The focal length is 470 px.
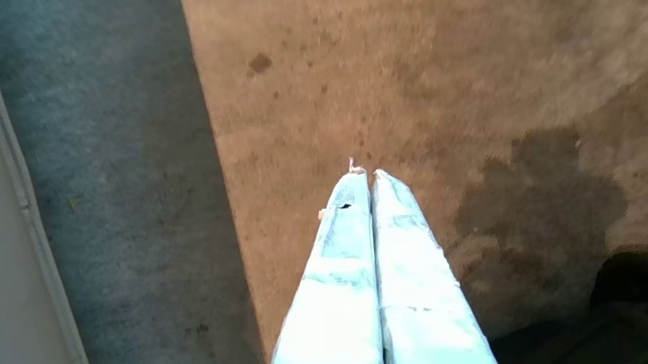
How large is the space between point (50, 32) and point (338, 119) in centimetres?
33.3

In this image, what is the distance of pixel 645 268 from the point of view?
1.570 ft

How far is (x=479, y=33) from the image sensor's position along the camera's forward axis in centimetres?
51.6

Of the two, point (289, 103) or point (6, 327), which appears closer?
point (6, 327)

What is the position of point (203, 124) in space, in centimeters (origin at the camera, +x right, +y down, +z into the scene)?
(-13.8, -6.4, 54.0)

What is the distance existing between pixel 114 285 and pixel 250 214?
195 mm

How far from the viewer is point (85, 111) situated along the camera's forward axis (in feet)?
1.77

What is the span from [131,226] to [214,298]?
5.21 inches

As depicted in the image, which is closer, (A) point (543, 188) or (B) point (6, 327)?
(B) point (6, 327)

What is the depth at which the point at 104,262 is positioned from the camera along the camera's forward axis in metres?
0.57

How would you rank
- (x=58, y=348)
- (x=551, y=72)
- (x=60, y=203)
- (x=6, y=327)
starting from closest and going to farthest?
1. (x=6, y=327)
2. (x=58, y=348)
3. (x=551, y=72)
4. (x=60, y=203)

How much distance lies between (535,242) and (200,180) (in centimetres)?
40.3

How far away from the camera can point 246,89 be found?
53.3 cm

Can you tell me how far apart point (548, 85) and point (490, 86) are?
0.209 feet

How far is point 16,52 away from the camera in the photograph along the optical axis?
0.53 meters

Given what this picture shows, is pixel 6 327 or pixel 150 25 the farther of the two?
pixel 150 25

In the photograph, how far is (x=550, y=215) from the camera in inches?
21.45

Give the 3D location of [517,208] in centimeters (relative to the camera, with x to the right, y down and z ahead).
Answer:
(22.4, 3.3, 54.5)

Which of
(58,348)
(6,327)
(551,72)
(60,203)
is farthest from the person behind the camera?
(60,203)

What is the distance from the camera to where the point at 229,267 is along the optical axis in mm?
565

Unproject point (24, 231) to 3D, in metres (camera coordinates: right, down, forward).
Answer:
(-0.250, 0.042, 0.386)

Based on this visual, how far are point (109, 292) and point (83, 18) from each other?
0.32m

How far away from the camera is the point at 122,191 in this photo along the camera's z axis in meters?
0.55
